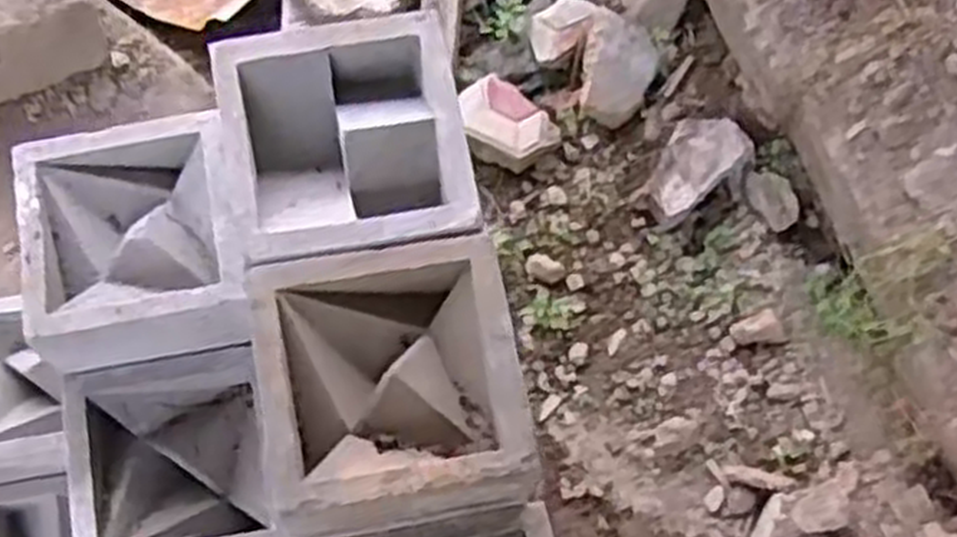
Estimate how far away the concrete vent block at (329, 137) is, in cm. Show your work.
Edge pixels: (226, 161), (462, 122)
True size ≈ 19.8 cm
Size in the image = √((462 − 226)² + (161 − 122)²) = 239 px
Focal length ≈ 1010 px
Distance = focal length × true size ÷ size in the image = 1010 × 19.8 ÷ 239 = 83.7 cm
